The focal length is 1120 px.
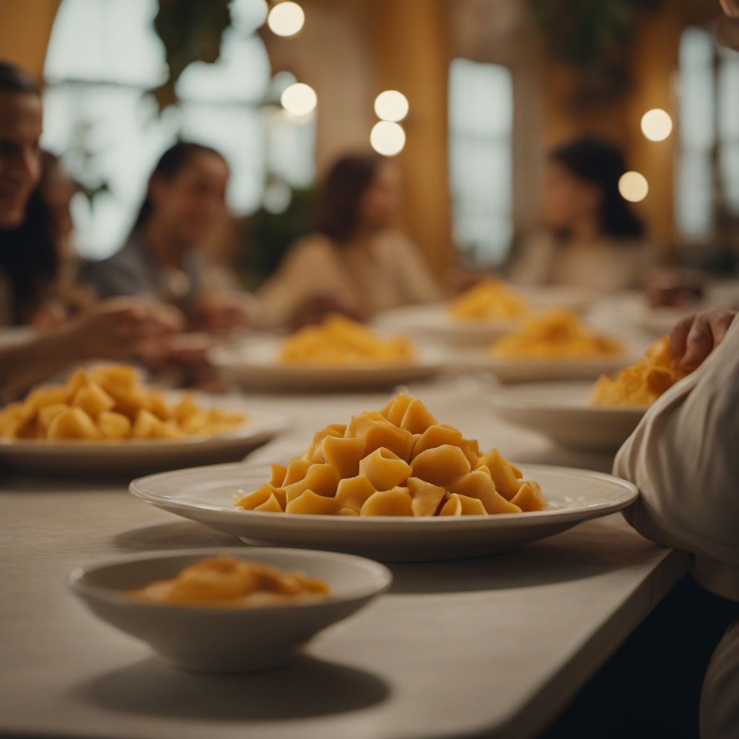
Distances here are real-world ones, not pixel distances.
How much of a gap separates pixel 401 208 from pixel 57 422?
730 cm

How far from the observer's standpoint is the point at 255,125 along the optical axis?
827 centimetres

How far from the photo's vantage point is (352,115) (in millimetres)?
8258

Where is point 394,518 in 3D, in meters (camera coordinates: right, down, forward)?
(0.02, 0.11, 0.83)

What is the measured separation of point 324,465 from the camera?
2.96 feet

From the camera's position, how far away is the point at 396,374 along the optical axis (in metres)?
2.25

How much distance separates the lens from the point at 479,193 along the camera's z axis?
31.4 ft

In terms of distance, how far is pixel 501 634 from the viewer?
709 mm

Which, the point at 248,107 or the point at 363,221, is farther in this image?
the point at 248,107

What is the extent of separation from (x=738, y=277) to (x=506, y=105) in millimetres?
2480

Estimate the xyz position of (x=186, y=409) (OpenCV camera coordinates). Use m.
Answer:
(-0.24, 0.05, 1.47)

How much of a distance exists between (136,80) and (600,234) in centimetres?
329

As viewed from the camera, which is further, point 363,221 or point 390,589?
point 363,221

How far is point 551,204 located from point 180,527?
5878 millimetres

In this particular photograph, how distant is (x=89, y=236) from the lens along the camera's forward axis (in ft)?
23.9

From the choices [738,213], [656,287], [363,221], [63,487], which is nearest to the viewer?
[63,487]

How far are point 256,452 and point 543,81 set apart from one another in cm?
875

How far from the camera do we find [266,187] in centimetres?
811

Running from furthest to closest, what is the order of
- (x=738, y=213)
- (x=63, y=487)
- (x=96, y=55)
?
(x=738, y=213) > (x=96, y=55) > (x=63, y=487)

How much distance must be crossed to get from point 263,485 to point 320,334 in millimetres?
1409

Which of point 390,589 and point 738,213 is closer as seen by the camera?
point 390,589

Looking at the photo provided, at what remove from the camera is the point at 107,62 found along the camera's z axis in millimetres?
7480

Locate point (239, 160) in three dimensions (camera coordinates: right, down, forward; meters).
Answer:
(-0.95, -1.53, 8.20)
